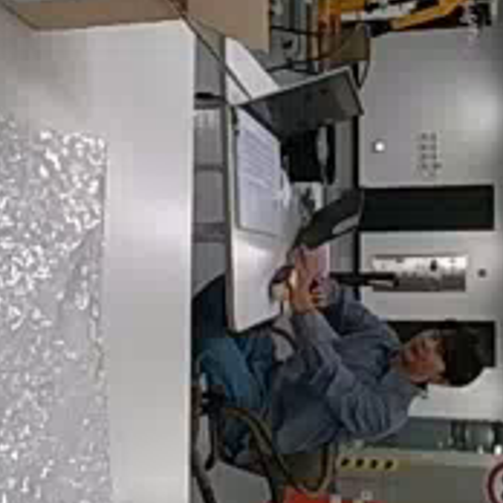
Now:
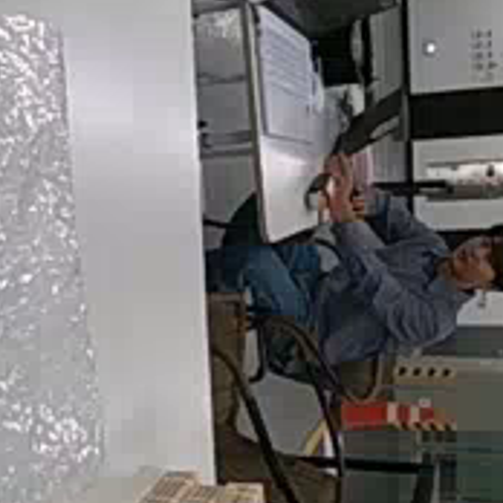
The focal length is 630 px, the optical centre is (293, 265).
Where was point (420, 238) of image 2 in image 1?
[373, 331]
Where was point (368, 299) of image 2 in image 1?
[322, 390]
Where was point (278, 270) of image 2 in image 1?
[235, 357]
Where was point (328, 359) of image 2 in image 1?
[280, 450]
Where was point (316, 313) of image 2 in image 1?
[270, 402]
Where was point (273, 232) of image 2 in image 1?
[239, 322]
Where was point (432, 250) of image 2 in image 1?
[384, 342]
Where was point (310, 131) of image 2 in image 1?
[276, 224]
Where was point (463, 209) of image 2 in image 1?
[407, 300]
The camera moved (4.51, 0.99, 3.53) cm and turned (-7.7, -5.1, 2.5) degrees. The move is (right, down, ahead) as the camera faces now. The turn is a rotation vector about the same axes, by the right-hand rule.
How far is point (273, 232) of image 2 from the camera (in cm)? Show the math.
In image 1: (239, 322)
Lens distortion: small
With the camera's turn undone = (239, 322) rotated by (7.7, 5.1, -2.5) degrees = (296, 238)
Disparity in x = 296 - 273 = 23 px
Pixels from centre = 296 - 293 = 3 px
Depth = (focal length × move right - pixels from centre × move ahead) / disparity = (630 × 4.51 - 3 × 3.53) / 23 = (2841.3 - 10.59) / 23 = 2830.71 / 23 = 123.1 cm
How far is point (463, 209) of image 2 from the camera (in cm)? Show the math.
In image 1: (407, 300)
Lens distortion: small
With the camera's turn undone = (407, 300) rotated by (7.7, 5.1, -2.5) degrees = (466, 209)
Disparity in x = 466 - 463 = 3 px, too small to triangulate
Depth by eye ≈ 1027.9 cm
